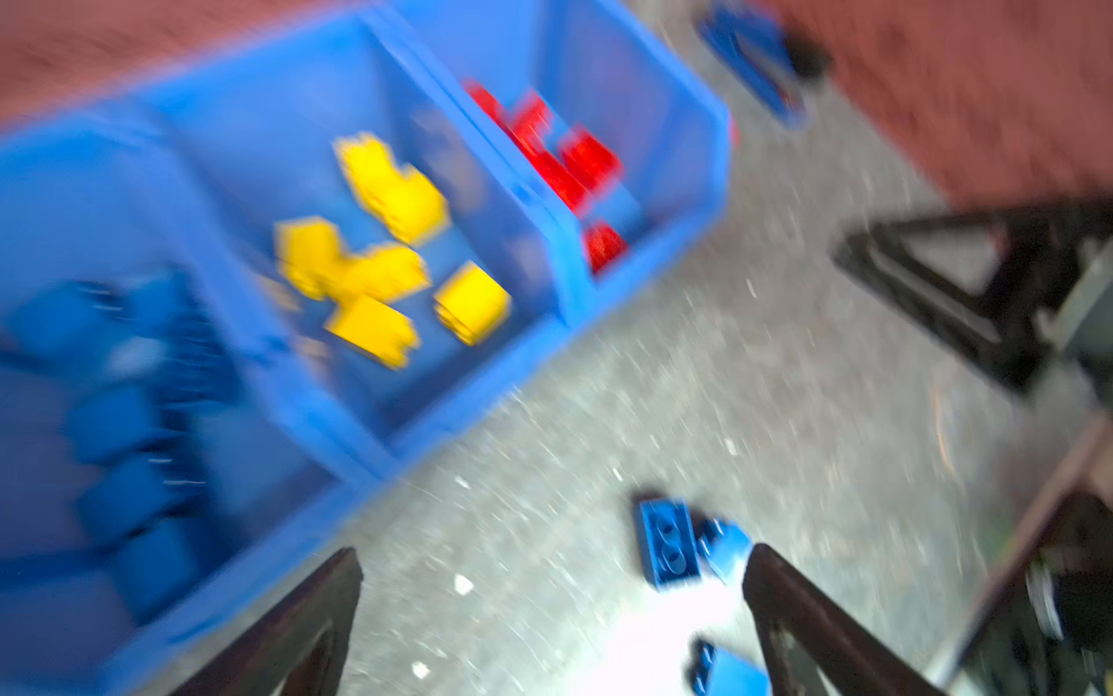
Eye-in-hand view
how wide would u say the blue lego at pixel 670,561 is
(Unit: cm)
approx. 3.8 centimeters
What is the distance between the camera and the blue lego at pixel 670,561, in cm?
approx. 26.3 centimeters
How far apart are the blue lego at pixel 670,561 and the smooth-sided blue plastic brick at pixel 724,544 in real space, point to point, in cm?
approx. 3.7 centimeters
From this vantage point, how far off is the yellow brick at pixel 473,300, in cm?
approx. 28.1 centimeters
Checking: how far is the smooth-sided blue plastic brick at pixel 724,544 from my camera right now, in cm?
approx. 25.7 centimeters
